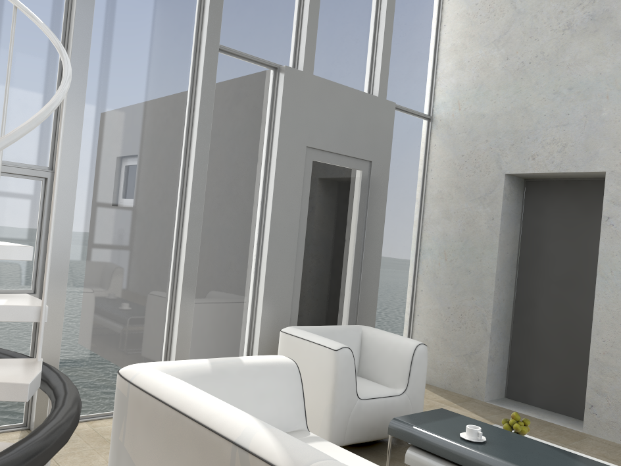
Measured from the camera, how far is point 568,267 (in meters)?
5.20

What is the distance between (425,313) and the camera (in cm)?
592

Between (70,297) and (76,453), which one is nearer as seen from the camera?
(76,453)

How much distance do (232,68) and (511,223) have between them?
2929 millimetres

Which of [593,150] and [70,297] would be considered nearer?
[70,297]

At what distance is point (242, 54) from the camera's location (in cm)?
449

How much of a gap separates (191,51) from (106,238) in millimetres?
1489

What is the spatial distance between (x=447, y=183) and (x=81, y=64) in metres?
3.60

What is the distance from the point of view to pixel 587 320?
5039 millimetres

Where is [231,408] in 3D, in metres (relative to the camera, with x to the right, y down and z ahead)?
(-0.28, 0.63, 2.09)

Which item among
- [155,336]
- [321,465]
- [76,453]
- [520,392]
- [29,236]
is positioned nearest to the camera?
[321,465]

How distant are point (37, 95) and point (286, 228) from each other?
6.75ft

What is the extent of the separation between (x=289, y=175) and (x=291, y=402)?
7.33 ft

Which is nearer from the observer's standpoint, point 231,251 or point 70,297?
point 70,297

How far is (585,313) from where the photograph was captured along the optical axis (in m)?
5.06

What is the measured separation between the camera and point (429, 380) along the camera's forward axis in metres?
5.82

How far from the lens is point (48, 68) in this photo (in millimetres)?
3614

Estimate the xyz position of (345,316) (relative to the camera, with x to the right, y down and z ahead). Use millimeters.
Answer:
(315, 763, 5307)

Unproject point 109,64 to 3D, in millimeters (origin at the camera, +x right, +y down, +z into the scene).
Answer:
(-1328, -1111, 3860)

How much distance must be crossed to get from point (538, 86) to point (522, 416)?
2.88 meters

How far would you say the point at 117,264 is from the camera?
3.97 meters

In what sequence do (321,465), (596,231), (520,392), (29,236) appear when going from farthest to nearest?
(520,392)
(596,231)
(29,236)
(321,465)

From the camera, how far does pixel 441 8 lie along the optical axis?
6.05 meters
